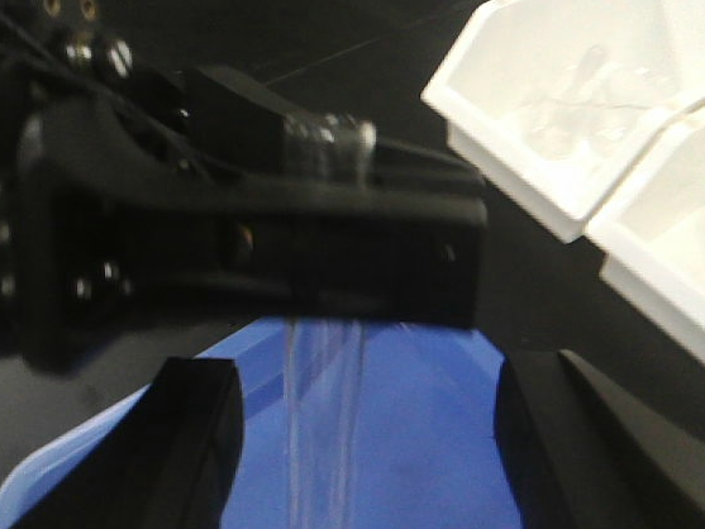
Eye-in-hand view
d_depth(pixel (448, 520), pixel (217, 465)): 9.7 inches
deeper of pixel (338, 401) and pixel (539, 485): pixel (338, 401)
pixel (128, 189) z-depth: 4.1 inches
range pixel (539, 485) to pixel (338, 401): 3.4 inches
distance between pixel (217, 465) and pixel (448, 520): 11.0 inches
